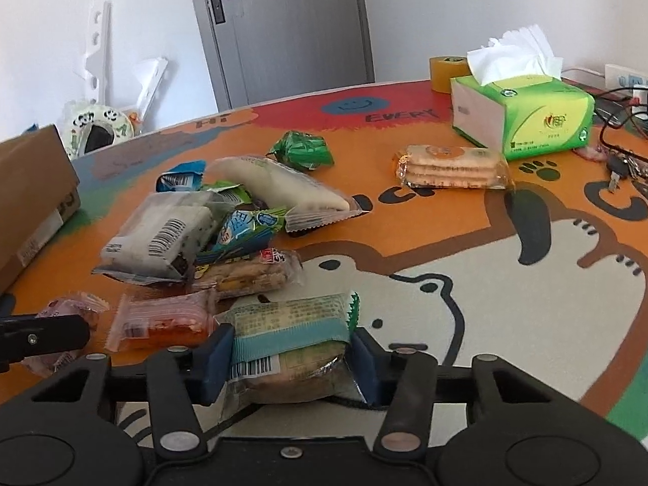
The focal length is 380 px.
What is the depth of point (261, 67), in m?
1.830
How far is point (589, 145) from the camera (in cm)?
30.5
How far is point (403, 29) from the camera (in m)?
1.384
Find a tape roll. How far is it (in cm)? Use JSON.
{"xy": [446, 69], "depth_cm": 49.1}
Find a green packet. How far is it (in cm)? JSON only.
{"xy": [301, 151], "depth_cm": 31.5}
